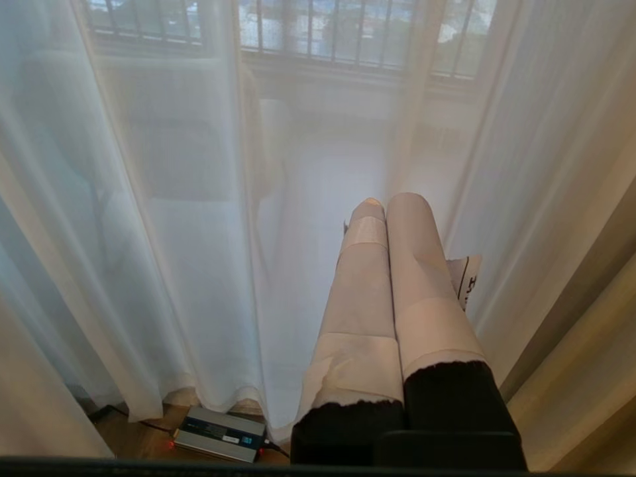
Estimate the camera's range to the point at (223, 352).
I'd say 39.5 in.
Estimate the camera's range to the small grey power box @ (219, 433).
I'd say 44.1 in.
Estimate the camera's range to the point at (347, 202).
I'd say 24.4 in.
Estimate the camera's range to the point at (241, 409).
I'd say 46.4 in.
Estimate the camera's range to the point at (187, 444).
I'd say 43.2 in.
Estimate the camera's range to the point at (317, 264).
I'd say 28.4 in.
